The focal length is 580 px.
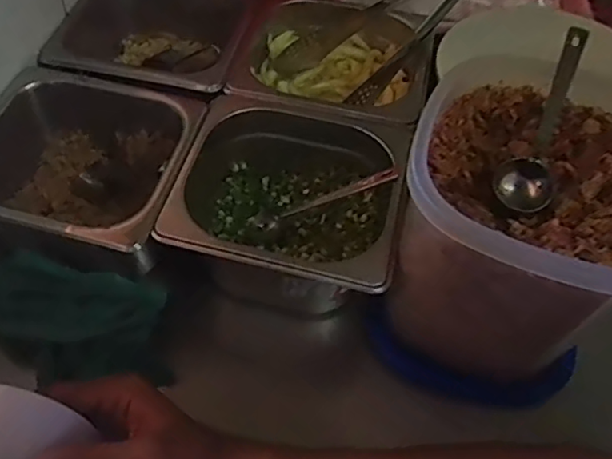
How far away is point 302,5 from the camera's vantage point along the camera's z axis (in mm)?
582

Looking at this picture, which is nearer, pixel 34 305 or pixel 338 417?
pixel 34 305

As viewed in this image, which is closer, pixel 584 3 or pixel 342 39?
pixel 342 39

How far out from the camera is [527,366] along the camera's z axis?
44.7 cm

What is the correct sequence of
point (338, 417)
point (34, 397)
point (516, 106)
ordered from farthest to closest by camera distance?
point (338, 417) > point (516, 106) > point (34, 397)

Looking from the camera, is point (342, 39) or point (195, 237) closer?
point (195, 237)

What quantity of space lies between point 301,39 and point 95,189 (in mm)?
259

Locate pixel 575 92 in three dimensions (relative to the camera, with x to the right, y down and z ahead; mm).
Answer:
(183, -93, 410)

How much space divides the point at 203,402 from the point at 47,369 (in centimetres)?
13.7

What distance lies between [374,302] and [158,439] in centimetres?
19.8

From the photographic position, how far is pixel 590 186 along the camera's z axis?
1.241ft

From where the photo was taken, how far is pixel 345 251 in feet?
1.545

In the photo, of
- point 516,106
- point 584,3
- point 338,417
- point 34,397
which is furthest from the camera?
point 584,3

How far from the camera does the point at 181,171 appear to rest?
435 millimetres

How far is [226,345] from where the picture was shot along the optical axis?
0.502 metres

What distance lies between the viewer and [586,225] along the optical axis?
0.355 metres

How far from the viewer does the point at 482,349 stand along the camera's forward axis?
0.447 metres

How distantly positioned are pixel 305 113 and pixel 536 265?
0.809 feet

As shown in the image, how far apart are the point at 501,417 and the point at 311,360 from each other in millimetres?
154

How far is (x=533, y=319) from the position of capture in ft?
1.423

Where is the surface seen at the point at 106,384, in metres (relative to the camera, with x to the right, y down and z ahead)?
(-0.125, 0.096, 0.356)

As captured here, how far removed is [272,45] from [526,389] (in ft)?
1.273

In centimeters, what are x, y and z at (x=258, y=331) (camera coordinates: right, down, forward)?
(-4.1, 8.7, 49.7)
